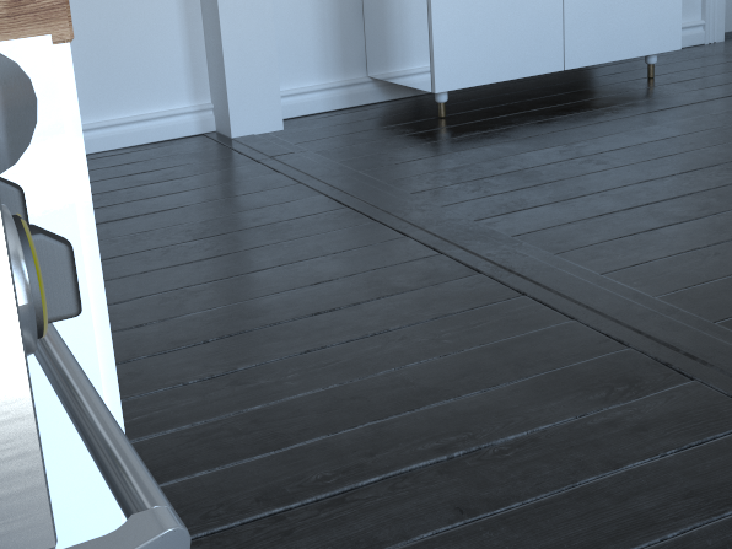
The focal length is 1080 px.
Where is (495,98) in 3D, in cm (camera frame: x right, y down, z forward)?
(54, -74, 455)

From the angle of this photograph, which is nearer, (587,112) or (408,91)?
(587,112)

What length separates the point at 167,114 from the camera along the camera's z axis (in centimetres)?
421

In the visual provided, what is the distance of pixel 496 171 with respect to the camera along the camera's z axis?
3.49 metres

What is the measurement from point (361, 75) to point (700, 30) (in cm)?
186

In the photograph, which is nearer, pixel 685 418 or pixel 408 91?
pixel 685 418

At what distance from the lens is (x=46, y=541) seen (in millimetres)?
389

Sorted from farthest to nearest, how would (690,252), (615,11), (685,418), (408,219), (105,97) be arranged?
1. (615,11)
2. (105,97)
3. (408,219)
4. (690,252)
5. (685,418)

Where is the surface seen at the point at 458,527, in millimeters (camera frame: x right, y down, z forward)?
(135, 373, 1653)

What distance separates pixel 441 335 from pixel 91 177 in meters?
1.91

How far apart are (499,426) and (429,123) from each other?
2.43 m

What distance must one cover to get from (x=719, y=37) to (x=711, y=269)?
3.22 m

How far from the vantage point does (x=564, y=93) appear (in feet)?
14.9

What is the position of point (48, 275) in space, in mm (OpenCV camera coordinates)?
(-136, 1, 456)

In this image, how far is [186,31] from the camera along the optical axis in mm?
4177

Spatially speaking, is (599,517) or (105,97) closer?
(599,517)

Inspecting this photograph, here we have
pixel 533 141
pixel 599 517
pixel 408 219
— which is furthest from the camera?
pixel 533 141

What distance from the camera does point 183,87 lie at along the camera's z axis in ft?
13.9

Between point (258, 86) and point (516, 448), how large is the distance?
2615 mm

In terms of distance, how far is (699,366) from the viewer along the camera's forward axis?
83.0 inches

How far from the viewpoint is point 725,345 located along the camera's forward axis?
2179 mm

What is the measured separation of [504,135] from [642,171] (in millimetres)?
682

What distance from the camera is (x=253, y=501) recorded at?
173 cm
